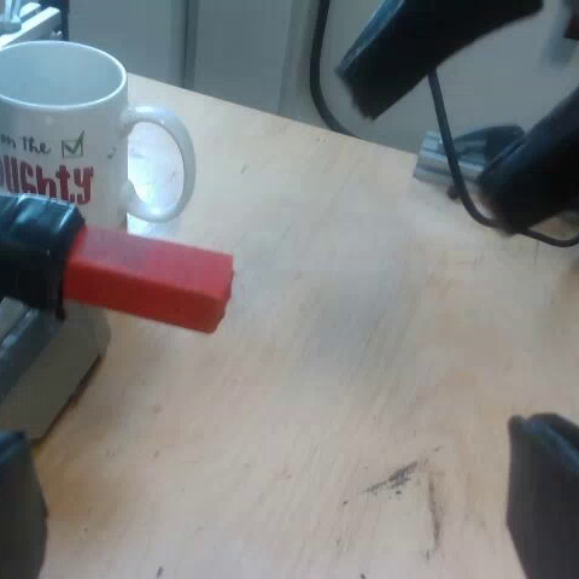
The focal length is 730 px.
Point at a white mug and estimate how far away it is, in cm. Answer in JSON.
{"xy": [58, 117], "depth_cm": 38.3}
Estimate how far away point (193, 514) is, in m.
0.321
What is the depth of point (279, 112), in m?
1.338
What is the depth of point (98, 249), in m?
0.207
